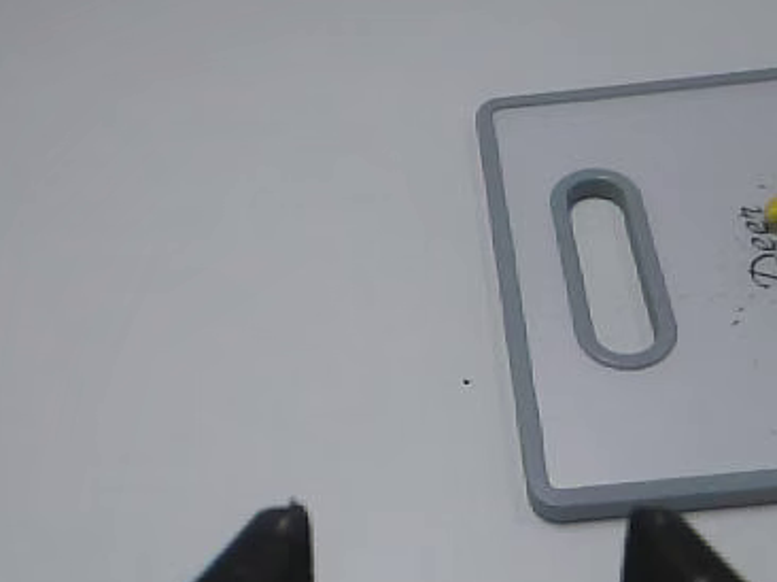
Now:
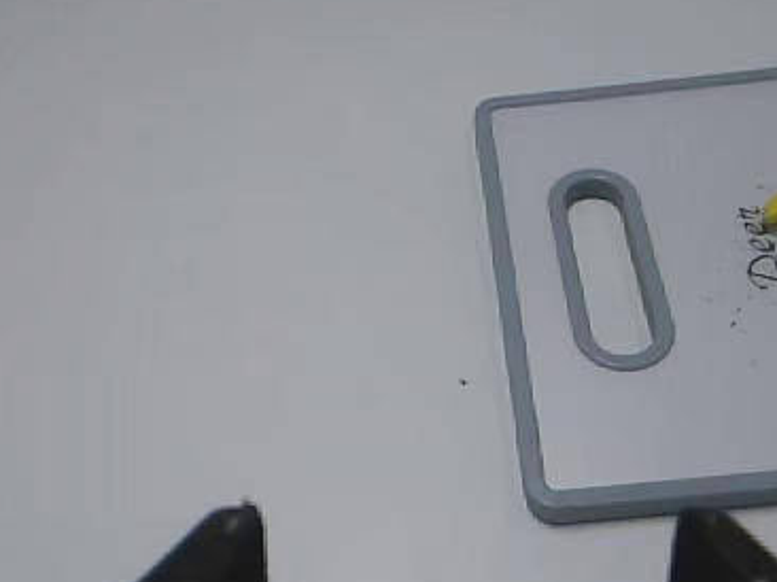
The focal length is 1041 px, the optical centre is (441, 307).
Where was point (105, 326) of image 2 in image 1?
[109, 325]
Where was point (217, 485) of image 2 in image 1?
[221, 484]
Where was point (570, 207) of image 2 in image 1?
[572, 206]
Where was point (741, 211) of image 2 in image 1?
[743, 210]
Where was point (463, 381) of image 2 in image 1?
[466, 381]
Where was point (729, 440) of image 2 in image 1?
[731, 439]
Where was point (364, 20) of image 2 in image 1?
[367, 20]
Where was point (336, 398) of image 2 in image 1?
[339, 397]
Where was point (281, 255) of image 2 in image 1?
[284, 255]
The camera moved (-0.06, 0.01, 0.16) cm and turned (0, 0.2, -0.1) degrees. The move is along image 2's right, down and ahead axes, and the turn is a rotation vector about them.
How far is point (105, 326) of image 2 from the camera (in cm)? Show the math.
Match in image 1: (109, 325)
Lens distortion: small
With the camera's turn undone = (109, 325) rotated by (0, -0.2, 0.1) degrees = (105, 324)
Disparity in y = 324 - 326 = -2 px, too small to triangulate
Estimated depth ≈ 41.9 cm
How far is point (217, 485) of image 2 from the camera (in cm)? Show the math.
Match in image 1: (221, 484)
Lens distortion: small
With the camera's turn undone = (221, 484) rotated by (0, -0.2, 0.1) degrees = (217, 484)
Disparity in y = 484 - 485 = -1 px, too small to triangulate
Estimated depth ≈ 37.0 cm
